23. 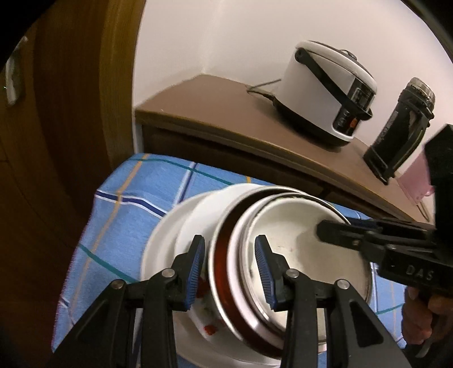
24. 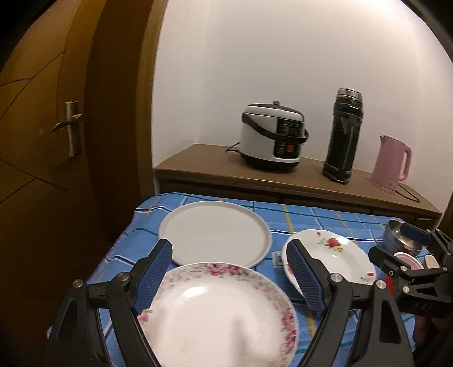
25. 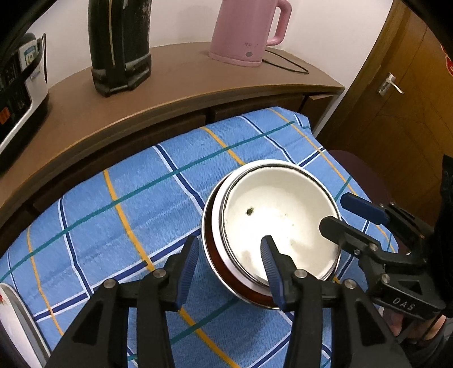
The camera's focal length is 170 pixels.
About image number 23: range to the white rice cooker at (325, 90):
23 cm
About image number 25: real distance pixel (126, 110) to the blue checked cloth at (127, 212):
14 cm
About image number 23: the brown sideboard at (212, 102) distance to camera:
31 cm
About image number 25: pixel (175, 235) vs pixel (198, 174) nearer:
pixel (175, 235)
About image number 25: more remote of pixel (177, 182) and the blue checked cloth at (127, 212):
pixel (177, 182)
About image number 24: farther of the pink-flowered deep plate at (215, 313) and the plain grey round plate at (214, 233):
the plain grey round plate
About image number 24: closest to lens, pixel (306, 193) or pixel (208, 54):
pixel (306, 193)
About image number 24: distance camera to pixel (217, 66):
65 cm
